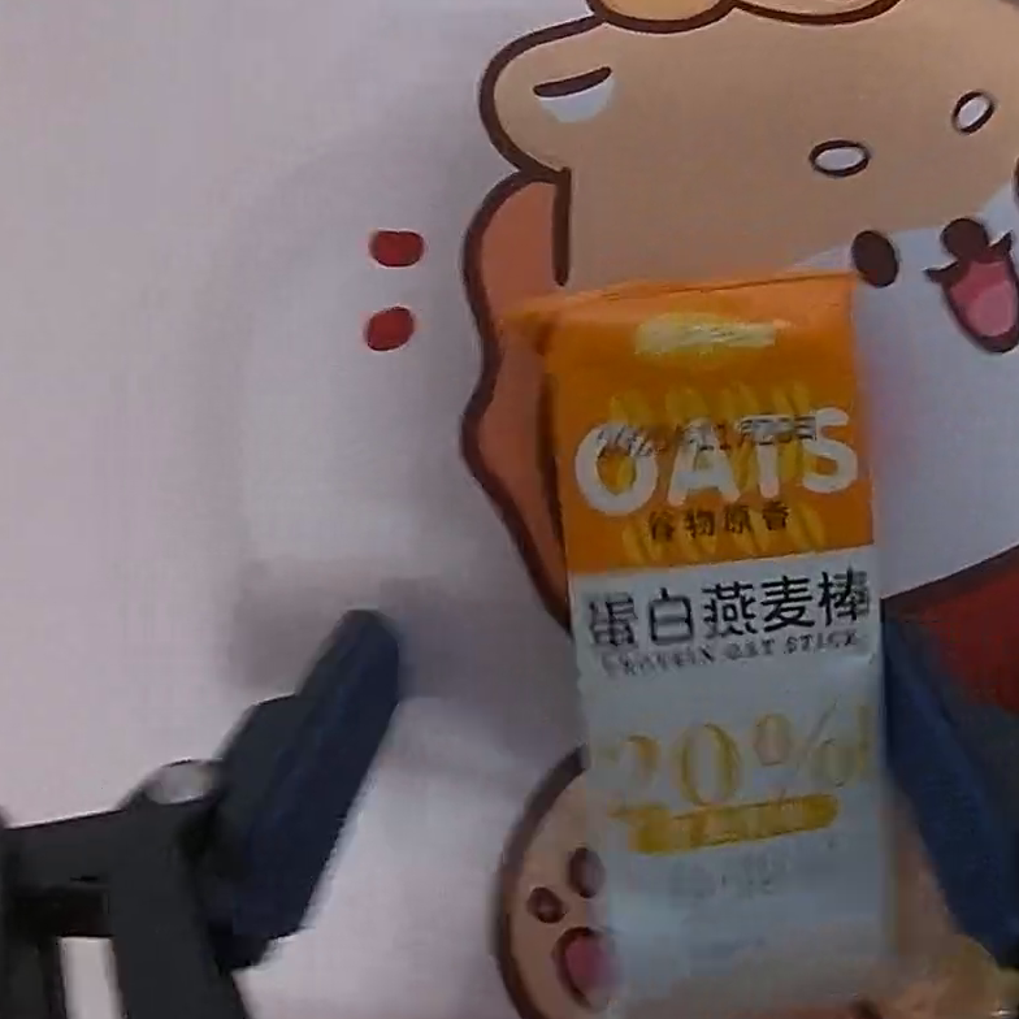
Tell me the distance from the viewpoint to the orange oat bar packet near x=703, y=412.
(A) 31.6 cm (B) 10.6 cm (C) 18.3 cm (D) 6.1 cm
B
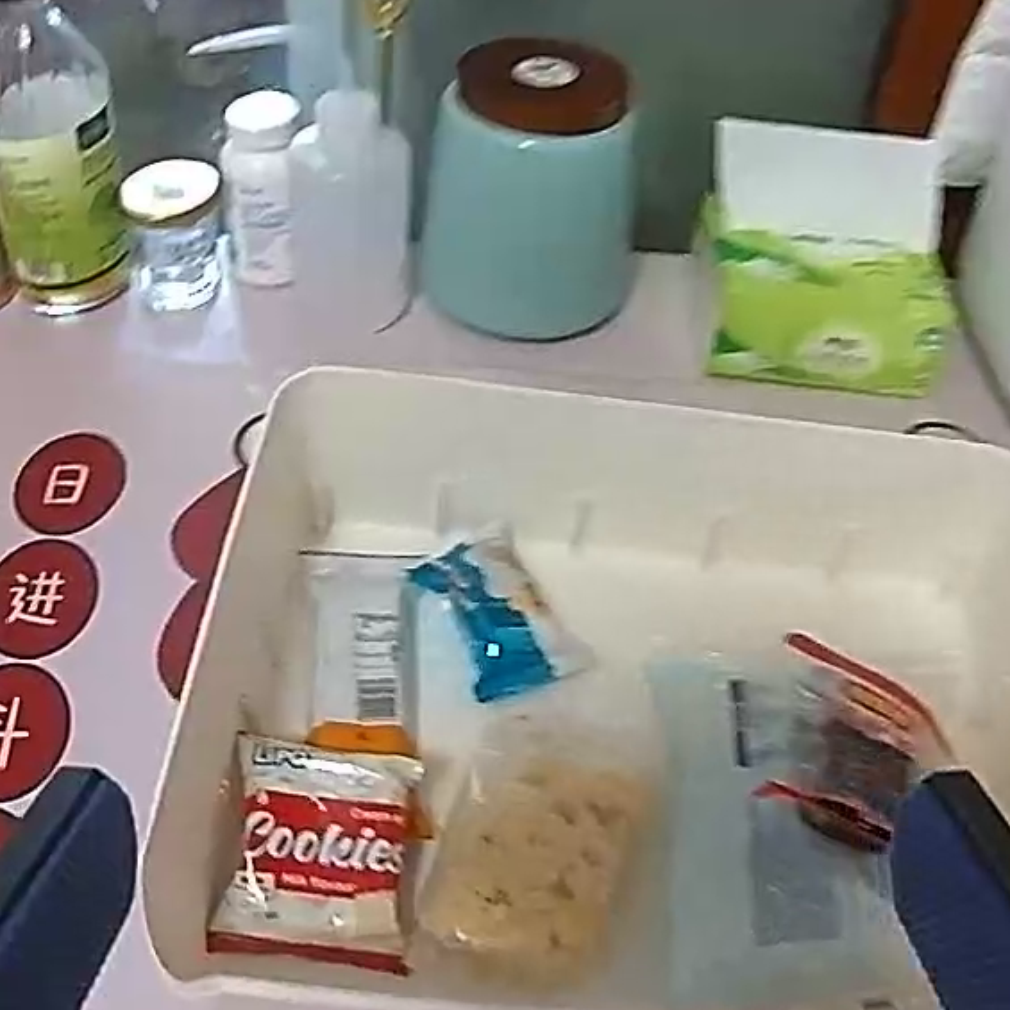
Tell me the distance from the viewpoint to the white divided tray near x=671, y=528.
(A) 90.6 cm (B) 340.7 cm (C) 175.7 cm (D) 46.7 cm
D
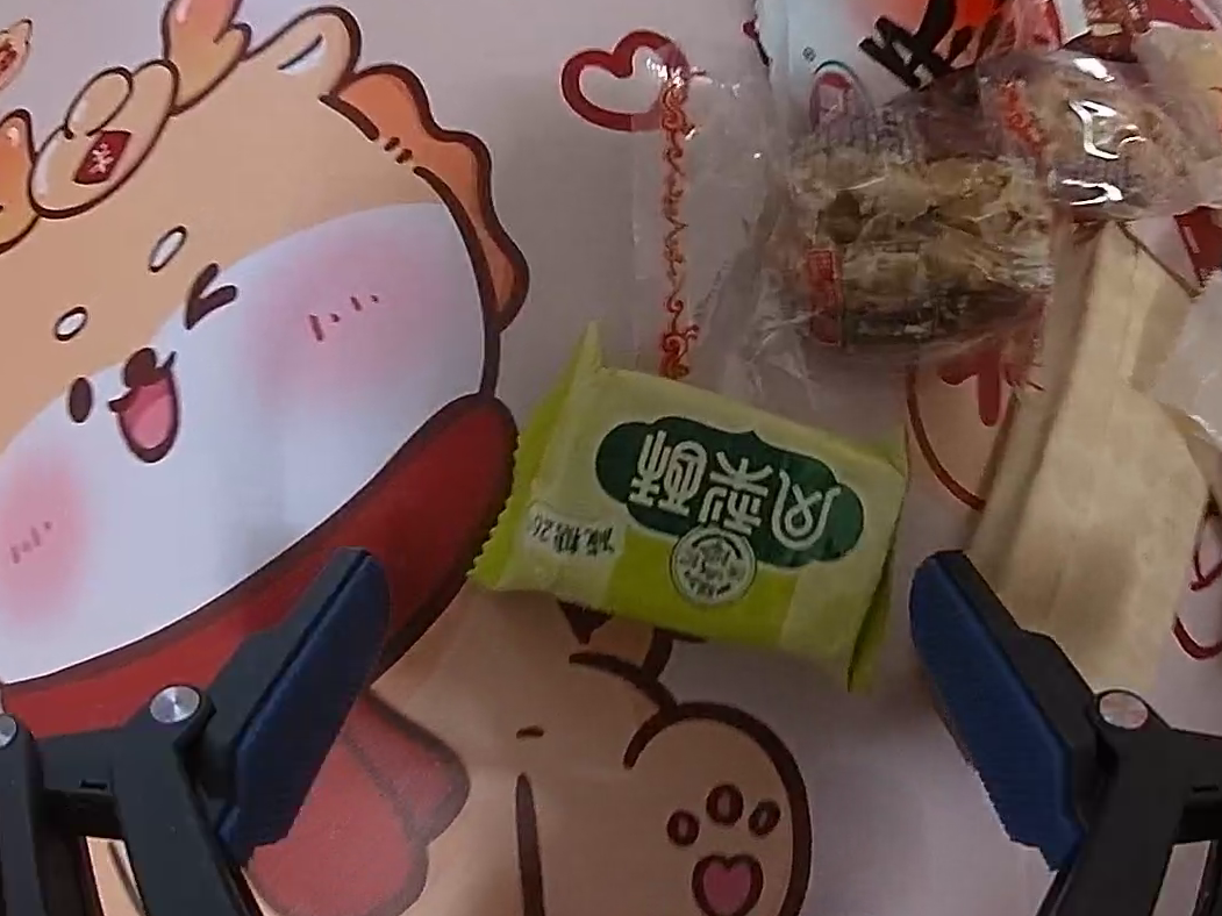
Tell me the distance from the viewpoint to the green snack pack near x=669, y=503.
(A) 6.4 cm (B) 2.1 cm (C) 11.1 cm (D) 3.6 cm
C
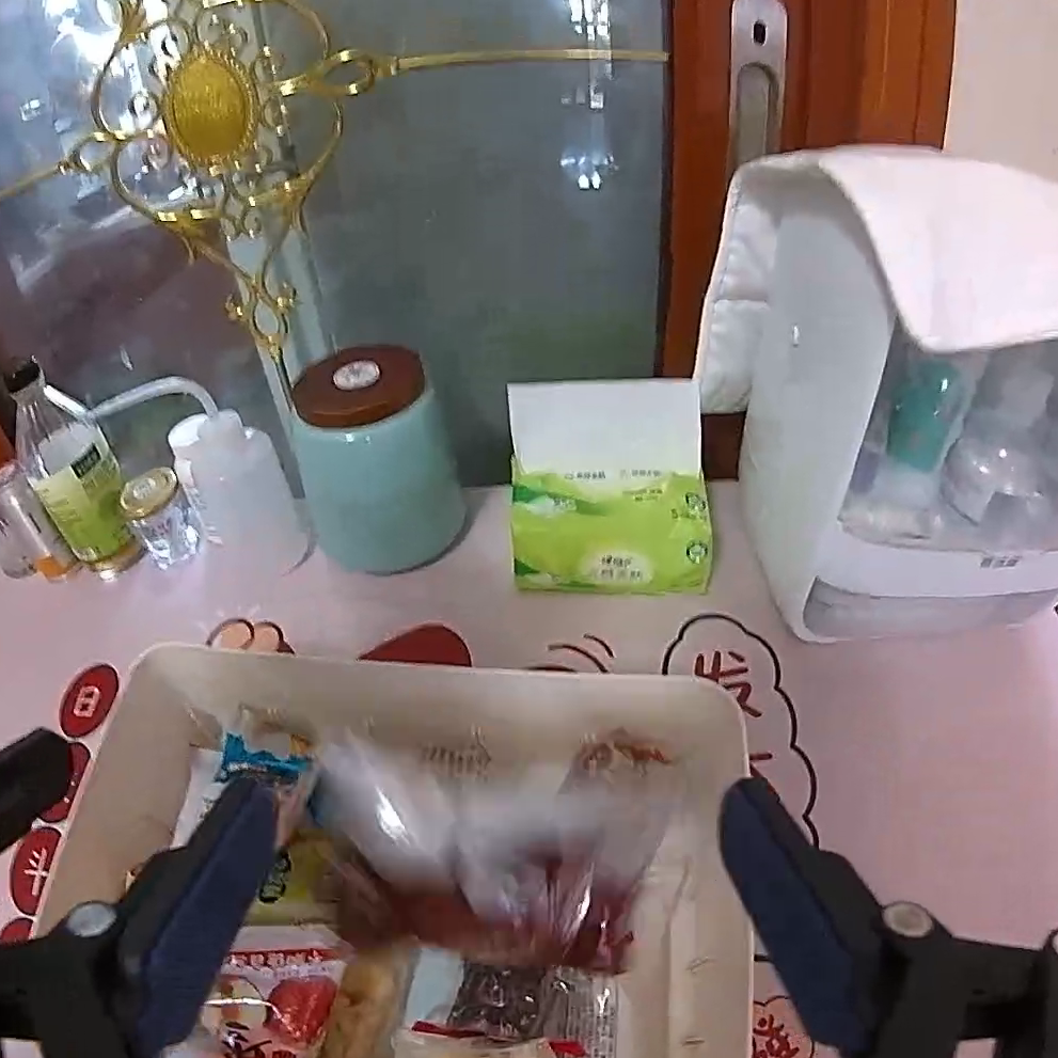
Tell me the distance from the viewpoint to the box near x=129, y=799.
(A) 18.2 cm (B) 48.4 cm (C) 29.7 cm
C
